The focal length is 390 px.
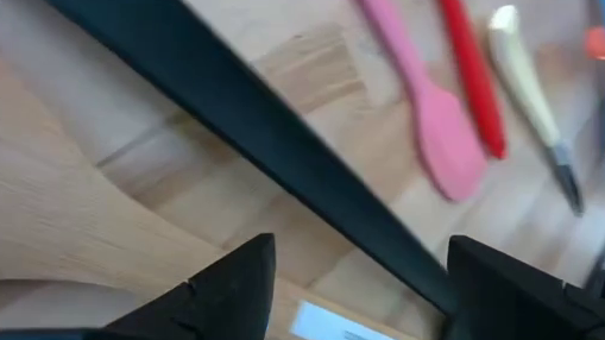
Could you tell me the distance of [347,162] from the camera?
15.8 cm

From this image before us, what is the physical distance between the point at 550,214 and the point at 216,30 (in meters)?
0.270

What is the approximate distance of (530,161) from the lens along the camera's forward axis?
0.246m

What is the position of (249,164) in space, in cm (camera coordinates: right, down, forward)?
(-1.8, -0.2, 13.5)

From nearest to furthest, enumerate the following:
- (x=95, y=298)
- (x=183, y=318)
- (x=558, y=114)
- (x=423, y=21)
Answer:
(x=183, y=318)
(x=95, y=298)
(x=423, y=21)
(x=558, y=114)

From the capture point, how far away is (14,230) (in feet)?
0.309

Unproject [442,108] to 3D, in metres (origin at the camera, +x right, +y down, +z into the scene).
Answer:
(0.067, -0.029, 0.182)

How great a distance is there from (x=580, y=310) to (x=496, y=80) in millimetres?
182

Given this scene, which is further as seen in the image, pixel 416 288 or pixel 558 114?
pixel 558 114

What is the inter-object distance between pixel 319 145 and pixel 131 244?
0.225 feet

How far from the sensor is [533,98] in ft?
0.733

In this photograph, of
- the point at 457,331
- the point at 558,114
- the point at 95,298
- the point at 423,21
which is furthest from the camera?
the point at 558,114

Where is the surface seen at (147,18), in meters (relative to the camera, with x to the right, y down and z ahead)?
(-0.040, -0.040, 0.105)

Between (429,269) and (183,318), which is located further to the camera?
(429,269)

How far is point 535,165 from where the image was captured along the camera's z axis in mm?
251

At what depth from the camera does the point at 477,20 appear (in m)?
0.198

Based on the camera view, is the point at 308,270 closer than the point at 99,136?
No

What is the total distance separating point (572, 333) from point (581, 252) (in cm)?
33.0

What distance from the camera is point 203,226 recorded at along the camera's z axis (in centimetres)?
12.7

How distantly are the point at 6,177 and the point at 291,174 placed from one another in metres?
0.077

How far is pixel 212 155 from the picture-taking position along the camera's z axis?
12.7 cm

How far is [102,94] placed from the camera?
10.9 cm

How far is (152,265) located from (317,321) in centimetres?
6.4
